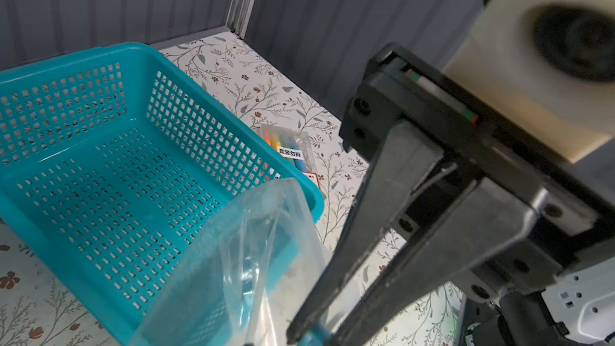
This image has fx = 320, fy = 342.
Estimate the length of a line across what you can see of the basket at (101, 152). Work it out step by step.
Actual size ≈ 26.7 cm
Opposite edges: (27, 245), (197, 85)
Apparent size = √((197 − 27)² + (245 − 85)²) = 233 px
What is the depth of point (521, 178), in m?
0.106
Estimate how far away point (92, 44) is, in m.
0.563
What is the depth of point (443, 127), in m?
0.115
